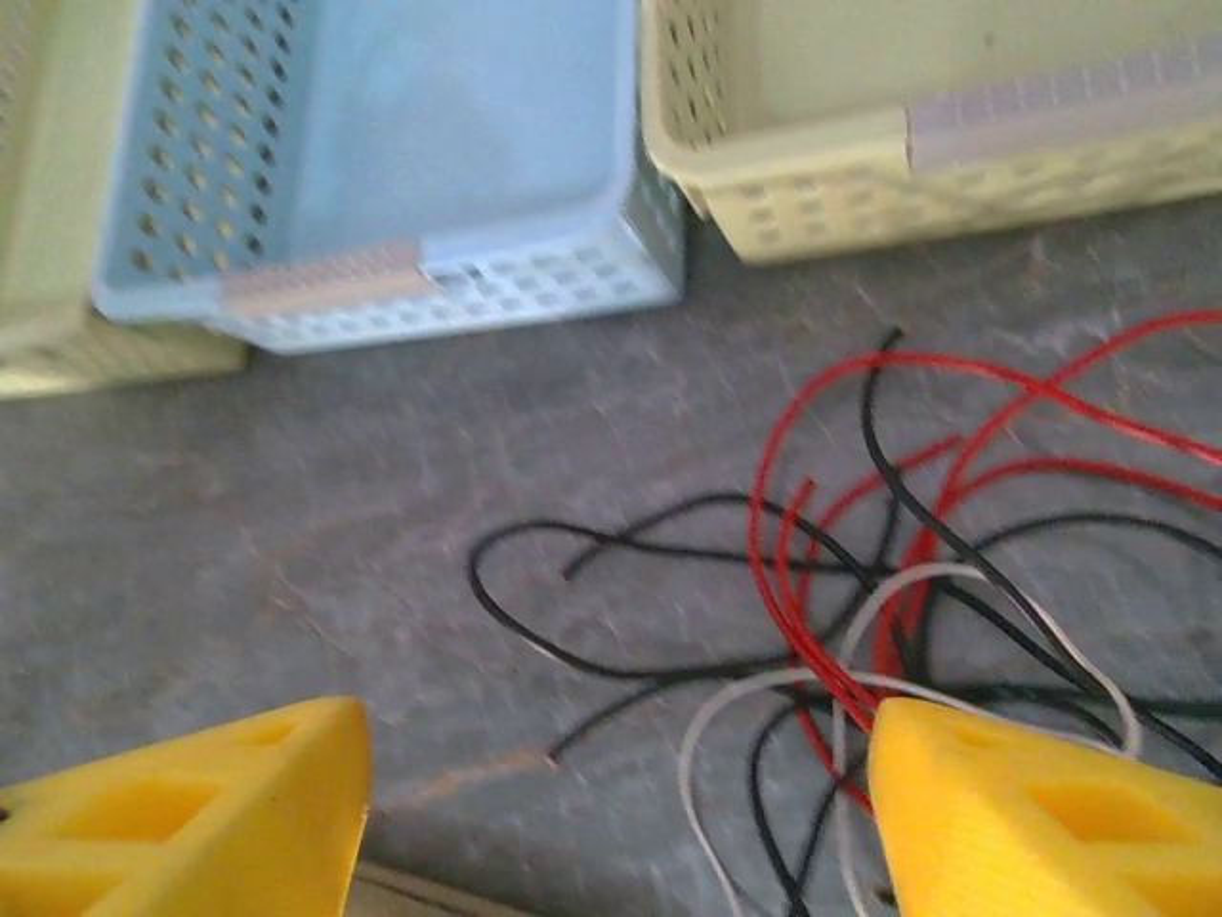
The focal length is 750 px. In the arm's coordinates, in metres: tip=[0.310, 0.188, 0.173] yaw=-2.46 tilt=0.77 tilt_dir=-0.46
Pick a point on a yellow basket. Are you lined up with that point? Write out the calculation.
Yellow basket: pixel (821, 125)
Where the gripper would land if lowered straight down: (806, 670)
Gap right in the picture ≈ 0.023 m
Gap up in the picture ≈ 0.130 m
Picture right, in the arm's axes = (cos(yaw), sin(yaw)) = (cos(-2.46), sin(-2.46)) = (-0.777, -0.630)
Picture up, in the arm's axes = (-sin(yaw), cos(yaw)) = (0.630, -0.777)
Move = gap right * picture right + gap up * picture up = 0.023 * (-0.777, -0.630) + 0.130 * (0.630, -0.777) = (0.064, -0.116) m
New position = tip + move = (0.310, 0.188) + (0.064, -0.116) = (0.374, 0.072) m
Length of the move = sqrt(0.064^2 + (-0.116)^2) = 0.132 m
Lined up (within 0.02 m)? 0.132 >= 0.02, so no
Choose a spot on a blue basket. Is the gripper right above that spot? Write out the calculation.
Blue basket: pixel (350, 172)
Where the gripper would land if lowered straight down: (806, 670)
Gap right in the picture ≈ -0.194 m
Gap up in the picture ≈ 0.218 m
Picture right, in the arm's axes = (cos(yaw), sin(yaw)) = (cos(-2.46), sin(-2.46)) = (-0.777, -0.630)
Picture up, in the arm's axes = (-sin(yaw), cos(yaw)) = (0.630, -0.777)
Move = gap right * picture right + gap up * picture up = -0.194 * (-0.777, -0.630) + 0.218 * (0.630, -0.777) = (0.288, -0.047) m
New position = tip + move = (0.310, 0.188) + (0.288, -0.047) = (0.598, 0.141) m
Length of the move = sqrt(0.288^2 + (-0.047)^2) = 0.292 m
Lined up (within 0.02 m)? 0.292 >= 0.02, so no
